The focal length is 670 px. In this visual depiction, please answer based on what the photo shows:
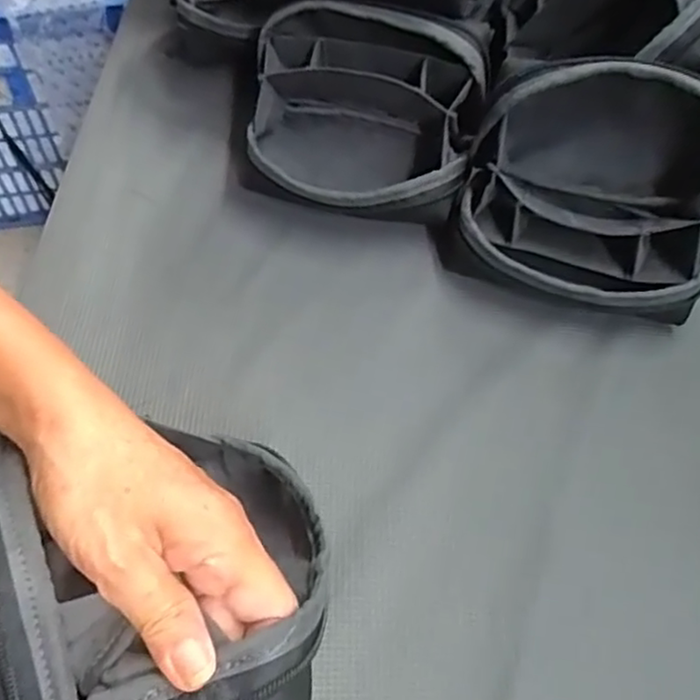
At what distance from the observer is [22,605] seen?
7.87 inches

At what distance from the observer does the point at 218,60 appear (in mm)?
633

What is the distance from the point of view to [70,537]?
0.212 m

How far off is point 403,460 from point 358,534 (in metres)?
0.054

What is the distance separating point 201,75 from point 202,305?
0.951 ft

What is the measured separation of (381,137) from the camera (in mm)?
532

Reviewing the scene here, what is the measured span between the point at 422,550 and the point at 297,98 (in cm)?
35.4

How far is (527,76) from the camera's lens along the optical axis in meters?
0.420

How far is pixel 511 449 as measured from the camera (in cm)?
39.8

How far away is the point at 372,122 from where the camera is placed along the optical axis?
20.67 inches

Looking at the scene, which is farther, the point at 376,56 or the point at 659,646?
the point at 376,56

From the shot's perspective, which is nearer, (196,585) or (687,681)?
(196,585)

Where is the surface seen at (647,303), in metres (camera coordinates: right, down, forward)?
(0.187, -0.029, 0.424)

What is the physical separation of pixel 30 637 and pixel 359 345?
27.8 centimetres

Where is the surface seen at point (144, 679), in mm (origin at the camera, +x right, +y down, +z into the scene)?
(-69, 110, 220)

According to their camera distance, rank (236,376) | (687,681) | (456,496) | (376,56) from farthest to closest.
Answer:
(376,56)
(236,376)
(456,496)
(687,681)

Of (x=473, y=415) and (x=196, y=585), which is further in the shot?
(x=473, y=415)

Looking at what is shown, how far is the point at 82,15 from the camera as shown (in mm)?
1388

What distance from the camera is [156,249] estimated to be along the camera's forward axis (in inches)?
20.00

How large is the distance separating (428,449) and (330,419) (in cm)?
6.3

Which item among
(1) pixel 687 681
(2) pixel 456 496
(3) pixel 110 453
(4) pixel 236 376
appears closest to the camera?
(3) pixel 110 453

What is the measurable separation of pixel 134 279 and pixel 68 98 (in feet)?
4.017

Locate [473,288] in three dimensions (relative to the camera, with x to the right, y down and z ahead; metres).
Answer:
(0.087, -0.043, 0.476)
